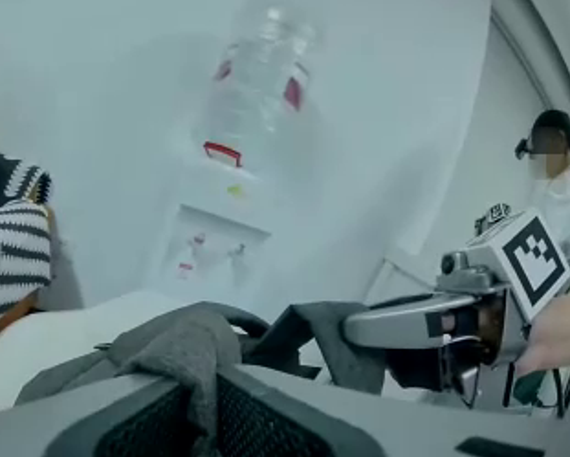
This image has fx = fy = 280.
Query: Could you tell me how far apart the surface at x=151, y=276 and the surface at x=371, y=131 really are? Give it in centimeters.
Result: 96.3 cm
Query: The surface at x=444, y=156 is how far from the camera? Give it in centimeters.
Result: 130.4 cm
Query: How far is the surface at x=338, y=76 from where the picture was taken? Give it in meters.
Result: 0.981 m
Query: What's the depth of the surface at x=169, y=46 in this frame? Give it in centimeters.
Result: 73.8 cm
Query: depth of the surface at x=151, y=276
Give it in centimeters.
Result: 62.6 cm
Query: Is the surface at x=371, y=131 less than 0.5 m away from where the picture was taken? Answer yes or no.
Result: no
